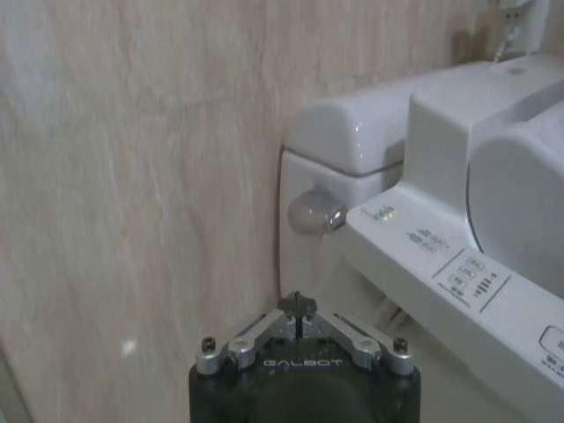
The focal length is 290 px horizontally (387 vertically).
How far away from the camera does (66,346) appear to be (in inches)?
14.02

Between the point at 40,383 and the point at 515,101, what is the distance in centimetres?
59.4

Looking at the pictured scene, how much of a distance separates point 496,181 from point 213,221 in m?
0.354

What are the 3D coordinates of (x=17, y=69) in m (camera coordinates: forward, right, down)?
(0.280, -0.263, -0.110)

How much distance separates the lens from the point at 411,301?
0.774 feet

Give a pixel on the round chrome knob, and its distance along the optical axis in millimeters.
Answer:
(314, 212), 348 millimeters

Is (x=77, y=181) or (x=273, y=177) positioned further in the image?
(x=273, y=177)

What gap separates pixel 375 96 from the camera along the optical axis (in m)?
0.375

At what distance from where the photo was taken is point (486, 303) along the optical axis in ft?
0.689

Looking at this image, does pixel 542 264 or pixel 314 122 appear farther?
pixel 314 122

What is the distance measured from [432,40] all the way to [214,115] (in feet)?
1.866

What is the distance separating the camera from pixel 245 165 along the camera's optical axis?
0.452 meters

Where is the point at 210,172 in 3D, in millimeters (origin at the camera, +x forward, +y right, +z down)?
(421, -110, -50)

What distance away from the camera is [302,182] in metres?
0.412

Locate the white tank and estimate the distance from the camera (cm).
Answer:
(352, 142), 33.7 cm

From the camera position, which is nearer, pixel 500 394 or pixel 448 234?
pixel 500 394

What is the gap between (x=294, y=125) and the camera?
41.7 cm

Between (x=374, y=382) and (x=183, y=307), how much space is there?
38.7cm

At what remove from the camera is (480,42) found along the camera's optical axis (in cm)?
77.1
